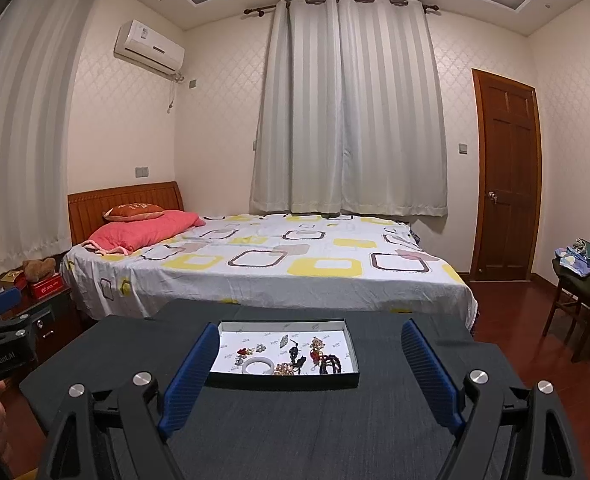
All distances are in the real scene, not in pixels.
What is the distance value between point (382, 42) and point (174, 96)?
2.094 metres

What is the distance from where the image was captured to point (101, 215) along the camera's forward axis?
1.498 m

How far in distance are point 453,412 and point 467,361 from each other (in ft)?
1.788

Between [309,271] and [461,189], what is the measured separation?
1833mm

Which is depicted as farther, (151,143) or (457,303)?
(151,143)

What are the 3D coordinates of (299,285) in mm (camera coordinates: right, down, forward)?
(14, 144, 833)

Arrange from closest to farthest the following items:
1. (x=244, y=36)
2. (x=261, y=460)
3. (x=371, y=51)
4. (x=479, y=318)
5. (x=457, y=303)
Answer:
(x=261, y=460), (x=457, y=303), (x=479, y=318), (x=371, y=51), (x=244, y=36)

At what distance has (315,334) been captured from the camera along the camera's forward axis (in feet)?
2.035

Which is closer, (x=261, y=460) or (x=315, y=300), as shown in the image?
(x=261, y=460)

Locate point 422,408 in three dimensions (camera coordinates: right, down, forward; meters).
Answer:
(0.221, 0.294, 0.350)

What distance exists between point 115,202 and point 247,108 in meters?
1.407

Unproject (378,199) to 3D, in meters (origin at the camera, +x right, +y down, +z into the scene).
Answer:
(0.670, -0.335, 2.026)

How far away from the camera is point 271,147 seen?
7.026 ft

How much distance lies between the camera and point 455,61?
1.661 meters

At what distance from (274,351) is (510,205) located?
249.1 centimetres

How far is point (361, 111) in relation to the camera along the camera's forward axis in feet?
6.272

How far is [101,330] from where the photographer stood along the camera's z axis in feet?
1.985

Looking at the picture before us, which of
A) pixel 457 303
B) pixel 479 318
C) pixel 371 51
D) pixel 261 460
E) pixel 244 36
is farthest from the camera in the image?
pixel 244 36

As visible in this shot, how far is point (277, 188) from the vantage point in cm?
221.9

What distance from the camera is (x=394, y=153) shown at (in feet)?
6.340

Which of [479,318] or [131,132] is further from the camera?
[131,132]

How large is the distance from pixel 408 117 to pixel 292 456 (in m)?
2.256

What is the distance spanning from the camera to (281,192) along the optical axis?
2.221m
